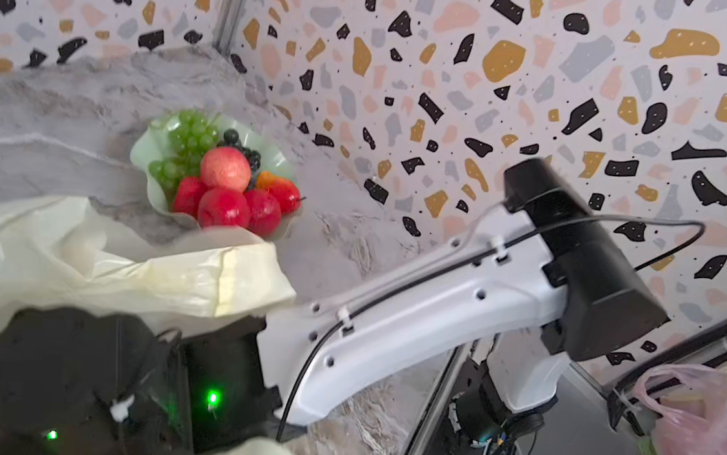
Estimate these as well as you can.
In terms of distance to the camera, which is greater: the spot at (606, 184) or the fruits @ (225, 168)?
Looks like the spot at (606, 184).
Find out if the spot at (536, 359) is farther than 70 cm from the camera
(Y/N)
N
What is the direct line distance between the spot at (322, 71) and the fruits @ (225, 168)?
Roughly 41.6 cm in a straight line.
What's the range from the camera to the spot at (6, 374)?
The camera is 19.0 cm from the spot at (6, 374).
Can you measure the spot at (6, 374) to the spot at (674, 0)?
About 78.7 cm.
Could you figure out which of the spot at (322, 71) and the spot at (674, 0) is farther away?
That's the spot at (322, 71).
